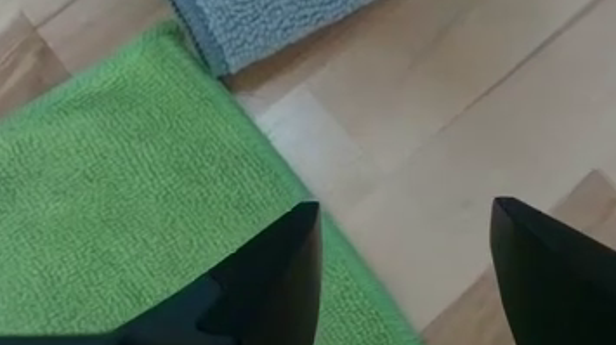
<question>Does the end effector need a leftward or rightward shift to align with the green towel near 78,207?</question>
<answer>Left</answer>
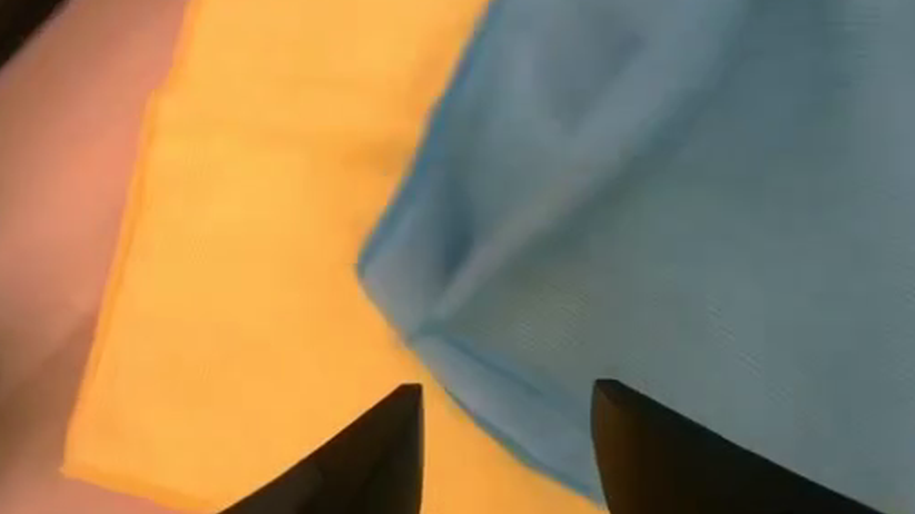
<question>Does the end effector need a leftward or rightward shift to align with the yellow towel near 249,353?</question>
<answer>Left</answer>
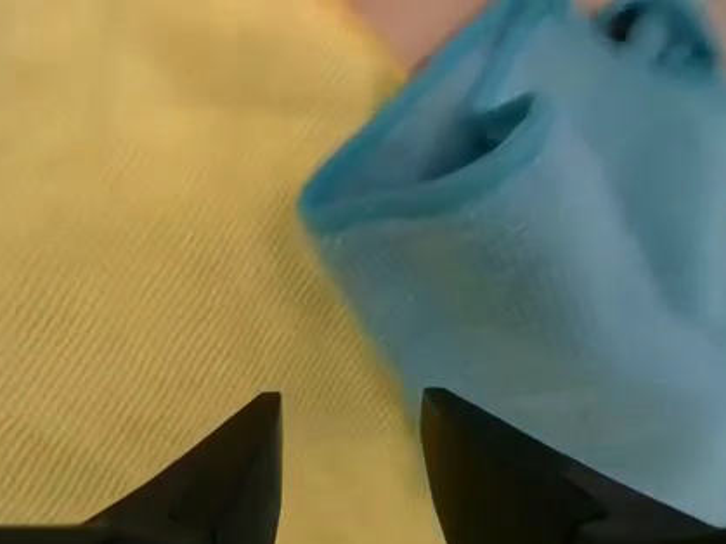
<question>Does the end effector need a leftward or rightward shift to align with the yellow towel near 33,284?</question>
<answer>Left</answer>
